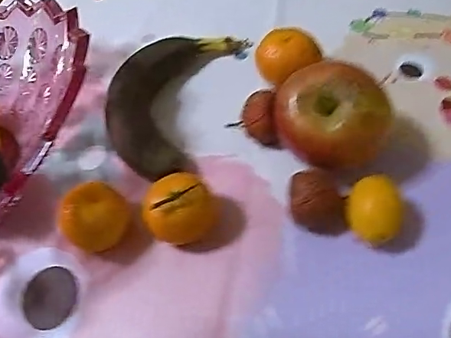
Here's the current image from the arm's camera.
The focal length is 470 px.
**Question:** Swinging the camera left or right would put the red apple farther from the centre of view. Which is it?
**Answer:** left

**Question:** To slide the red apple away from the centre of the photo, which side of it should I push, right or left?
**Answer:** left

